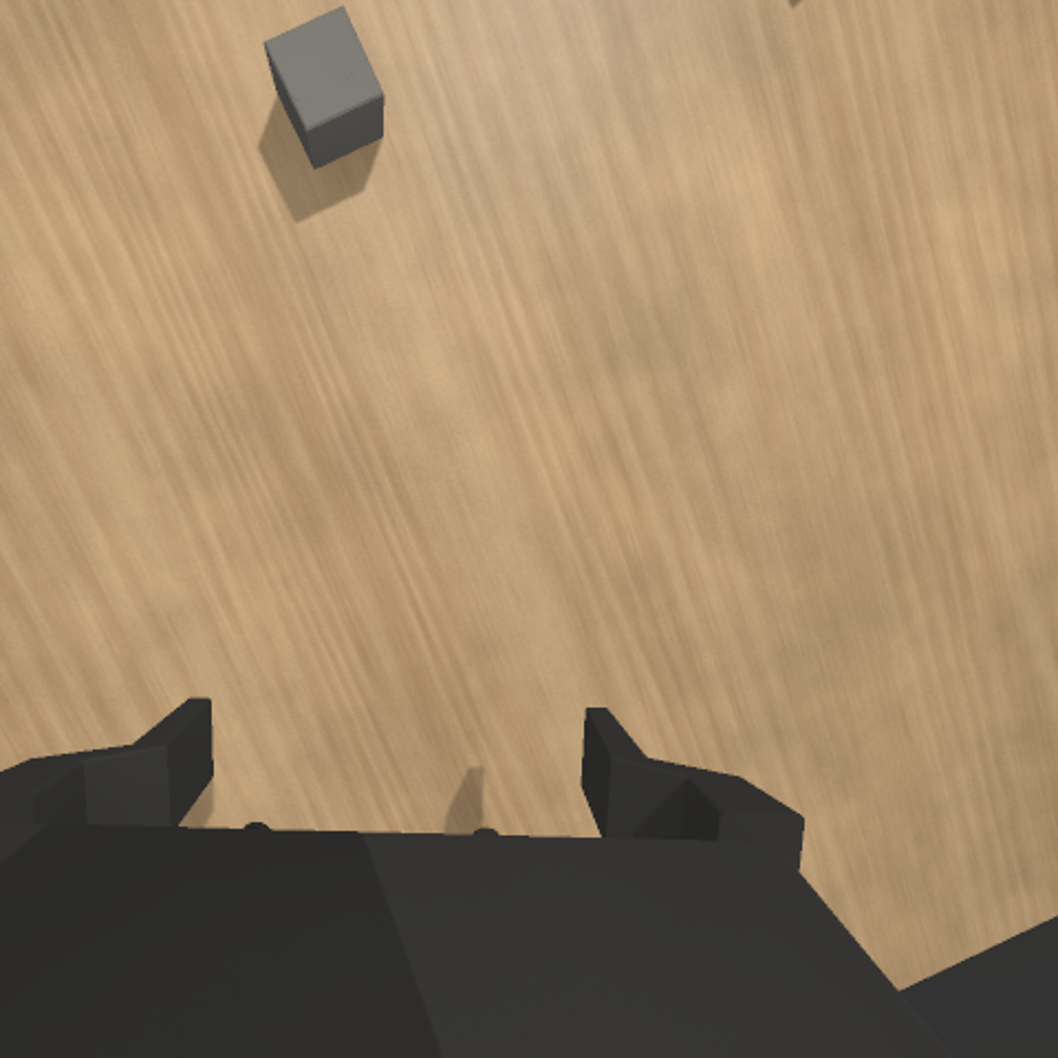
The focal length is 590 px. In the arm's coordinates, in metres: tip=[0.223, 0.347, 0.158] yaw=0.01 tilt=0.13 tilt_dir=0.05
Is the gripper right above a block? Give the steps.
Block: pixel (327, 87)
Going straight down, the gripper lands at: (389, 654)
Error right in the picture ≈ -0.018 m
Error up in the picture ≈ 0.158 m
Picture right, in the arm's axes = (cos(yaw), sin(yaw)) = (cos(0.01), sin(0.01)) = (1.000, 0.010)
Picture up, in the arm's axes = (-sin(yaw), cos(yaw)) = (-0.010, 1.000)
Move = error right · picture right + error up · picture up = -0.018 · (1.000, 0.010) + 0.158 · (-0.010, 1.000) = (-0.020, 0.158) m
Goal = tip + move = (0.223, 0.347) + (-0.020, 0.158) = (0.203, 0.505) m
Distance to move = √((-0.020)² + 0.158²) = 0.159 m
Lined up (within 0.02 m)? 0.159 ≥ 0.02, so no
